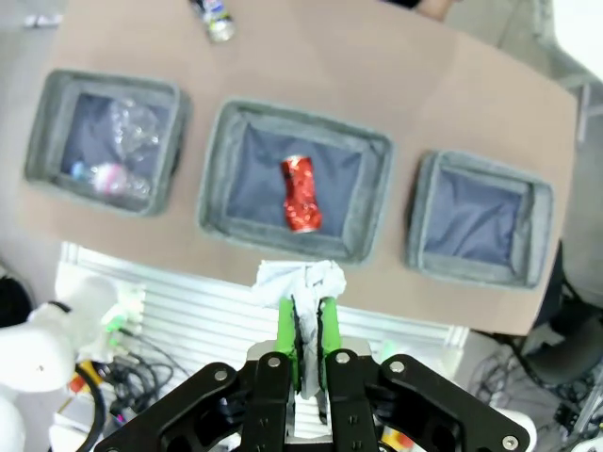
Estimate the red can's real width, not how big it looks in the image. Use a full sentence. The estimated width of the red can is 48 millimeters.
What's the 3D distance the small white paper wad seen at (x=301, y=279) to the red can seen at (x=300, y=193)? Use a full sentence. The Euclidean distance from the small white paper wad to the red can measures 414 millimeters.
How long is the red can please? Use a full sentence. The estimate for the length of the red can is 124 millimeters.
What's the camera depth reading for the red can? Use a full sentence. The red can appears at a camera distance of 552 millimeters.
